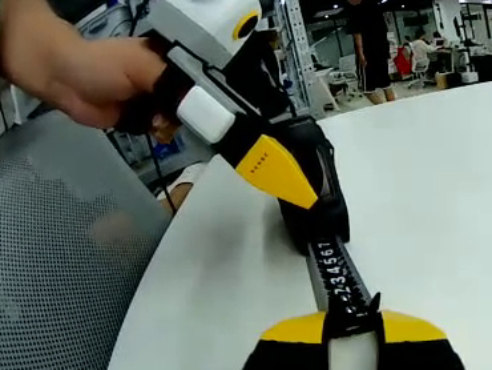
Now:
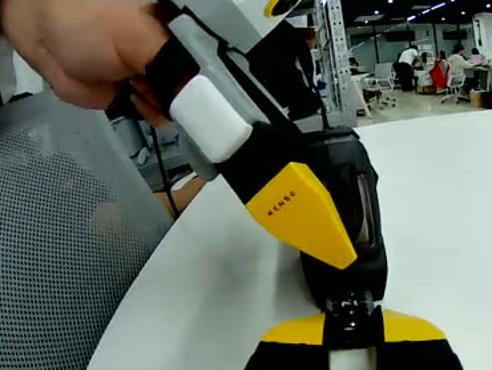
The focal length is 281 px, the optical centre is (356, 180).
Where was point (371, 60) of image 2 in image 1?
[334, 54]
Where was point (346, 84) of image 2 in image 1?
[311, 80]
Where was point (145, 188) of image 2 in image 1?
[146, 193]
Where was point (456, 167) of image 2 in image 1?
[411, 142]
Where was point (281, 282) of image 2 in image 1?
[273, 246]
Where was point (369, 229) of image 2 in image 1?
[329, 185]
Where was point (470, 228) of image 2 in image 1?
[421, 187]
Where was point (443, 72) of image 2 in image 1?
[407, 58]
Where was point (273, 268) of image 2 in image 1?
[265, 237]
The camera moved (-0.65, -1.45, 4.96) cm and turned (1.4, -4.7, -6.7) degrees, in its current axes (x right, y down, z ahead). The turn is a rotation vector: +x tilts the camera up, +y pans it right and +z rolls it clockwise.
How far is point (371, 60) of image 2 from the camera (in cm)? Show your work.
In image 1: (334, 54)
Lens distortion: too large to triangulate
Depth ~ 538.0 cm
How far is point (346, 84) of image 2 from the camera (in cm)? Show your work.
In image 1: (311, 80)
Lens distortion: too large to triangulate
Depth ~ 94.8 cm
